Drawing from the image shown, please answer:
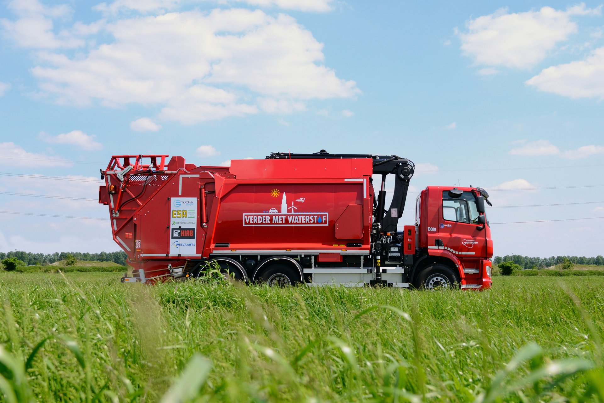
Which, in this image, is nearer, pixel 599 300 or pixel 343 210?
pixel 599 300

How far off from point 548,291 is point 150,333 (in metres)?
7.50

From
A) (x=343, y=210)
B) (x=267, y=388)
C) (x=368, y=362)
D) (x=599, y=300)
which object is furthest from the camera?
(x=343, y=210)

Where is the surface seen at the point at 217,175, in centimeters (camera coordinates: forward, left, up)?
(1219, 222, 69)

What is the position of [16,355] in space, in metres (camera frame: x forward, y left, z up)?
(2.46, 1.52, -0.82)

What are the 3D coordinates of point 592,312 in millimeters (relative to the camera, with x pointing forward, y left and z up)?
(6254, -3934, -1497)

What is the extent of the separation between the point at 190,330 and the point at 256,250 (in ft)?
27.3

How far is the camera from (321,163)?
40.4 ft

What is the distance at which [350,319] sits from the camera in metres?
3.86

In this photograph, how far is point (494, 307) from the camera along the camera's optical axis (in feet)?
20.8

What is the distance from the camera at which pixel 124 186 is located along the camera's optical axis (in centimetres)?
1264

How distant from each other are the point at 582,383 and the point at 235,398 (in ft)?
6.55

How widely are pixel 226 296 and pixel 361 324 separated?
113 inches

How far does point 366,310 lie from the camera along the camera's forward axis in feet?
7.26

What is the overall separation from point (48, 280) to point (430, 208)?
9183mm

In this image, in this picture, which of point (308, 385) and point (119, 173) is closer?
point (308, 385)

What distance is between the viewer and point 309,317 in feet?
15.4

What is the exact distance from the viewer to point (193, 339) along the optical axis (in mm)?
3451

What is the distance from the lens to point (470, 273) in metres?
12.1

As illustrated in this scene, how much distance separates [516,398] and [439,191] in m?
10.5

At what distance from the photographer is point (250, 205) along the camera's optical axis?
39.5 ft

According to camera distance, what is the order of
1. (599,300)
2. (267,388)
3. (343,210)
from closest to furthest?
(267,388)
(599,300)
(343,210)

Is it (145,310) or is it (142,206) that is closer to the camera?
(145,310)
